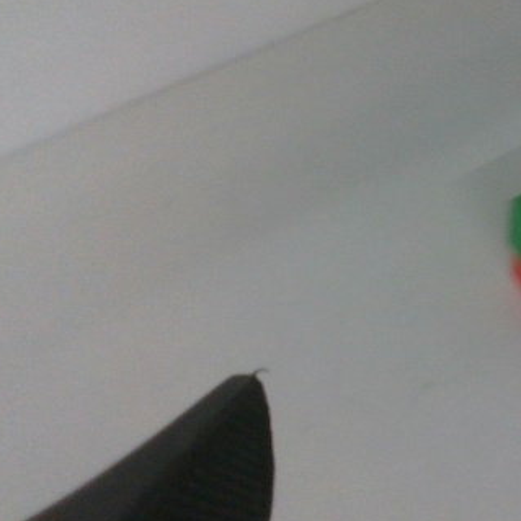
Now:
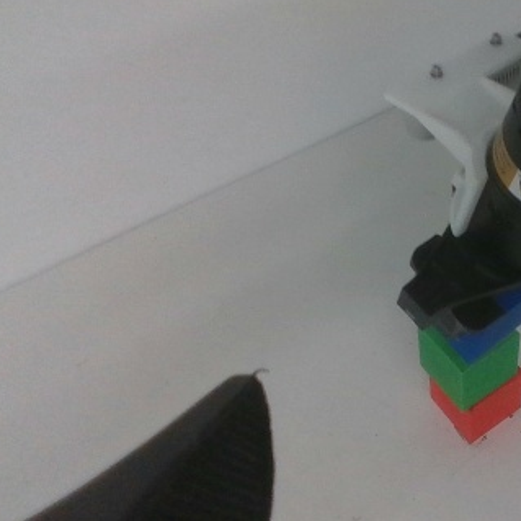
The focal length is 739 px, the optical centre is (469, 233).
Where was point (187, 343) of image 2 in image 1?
[269, 192]
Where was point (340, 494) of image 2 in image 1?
[415, 358]
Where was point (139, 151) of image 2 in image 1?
out of view
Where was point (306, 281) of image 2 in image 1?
[390, 140]
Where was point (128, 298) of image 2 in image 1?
[212, 140]
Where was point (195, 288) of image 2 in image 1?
[278, 136]
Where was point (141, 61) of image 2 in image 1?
out of view
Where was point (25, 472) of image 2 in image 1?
[113, 303]
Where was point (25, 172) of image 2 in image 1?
out of view
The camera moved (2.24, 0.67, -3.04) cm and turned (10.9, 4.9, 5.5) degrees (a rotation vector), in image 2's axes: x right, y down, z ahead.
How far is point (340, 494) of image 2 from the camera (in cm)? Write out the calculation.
Match in image 1: (415, 358)
Lens distortion: small
With the camera's turn undone = (415, 358) rotated by (-10.9, -4.9, -5.5) degrees = (366, 519)
Parallax in x = 366 - 340 = 26 px
Pixels from centre = 366 - 469 = -103 px
Depth = (focal length · move right - pixels from centre · move ahead) / parallax = (739 · 2.24 - (-103) · (-3.04)) / 26 = (1655.36 - 313.12) / 26 = 1342.24 / 26 = 51.6 cm
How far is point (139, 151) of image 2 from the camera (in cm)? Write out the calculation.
Match in image 1: out of view, so can't triangulate
Depth by eye ≈ 66.9 cm
